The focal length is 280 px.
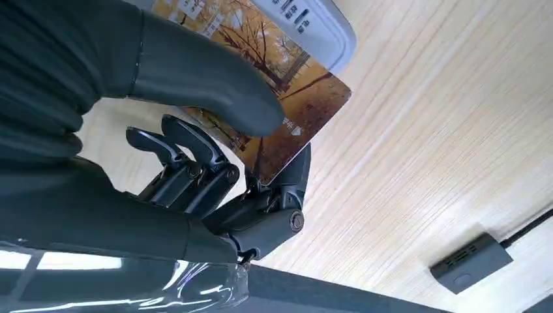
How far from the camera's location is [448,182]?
0.23m

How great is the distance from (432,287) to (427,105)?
24.1 centimetres

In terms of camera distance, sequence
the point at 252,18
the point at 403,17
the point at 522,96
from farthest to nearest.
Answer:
the point at 522,96, the point at 403,17, the point at 252,18

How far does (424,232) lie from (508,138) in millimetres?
107

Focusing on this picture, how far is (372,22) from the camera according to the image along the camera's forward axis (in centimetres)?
15.4

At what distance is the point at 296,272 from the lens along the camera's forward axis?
0.27 m

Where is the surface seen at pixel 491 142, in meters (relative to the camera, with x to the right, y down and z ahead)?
(0.168, -0.013, 0.218)

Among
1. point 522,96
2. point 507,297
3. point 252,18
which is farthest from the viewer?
point 507,297

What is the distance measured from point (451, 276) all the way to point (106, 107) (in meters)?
0.34

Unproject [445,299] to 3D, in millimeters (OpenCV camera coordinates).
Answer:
(208, 173, 343)

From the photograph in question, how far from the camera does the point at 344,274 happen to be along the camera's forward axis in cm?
28.2

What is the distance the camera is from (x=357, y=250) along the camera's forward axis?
0.868ft

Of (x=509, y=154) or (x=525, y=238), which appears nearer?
(x=509, y=154)

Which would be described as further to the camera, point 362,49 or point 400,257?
point 400,257

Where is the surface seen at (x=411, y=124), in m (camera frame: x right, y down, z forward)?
(0.094, -0.024, 0.196)

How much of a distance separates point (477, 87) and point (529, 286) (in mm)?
335

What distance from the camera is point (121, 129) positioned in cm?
17.7

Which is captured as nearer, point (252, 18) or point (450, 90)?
point (252, 18)

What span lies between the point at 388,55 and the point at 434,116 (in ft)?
0.20

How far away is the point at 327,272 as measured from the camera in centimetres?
27.5

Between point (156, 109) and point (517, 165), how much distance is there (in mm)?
289

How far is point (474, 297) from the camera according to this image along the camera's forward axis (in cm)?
35.0

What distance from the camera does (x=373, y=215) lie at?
242mm
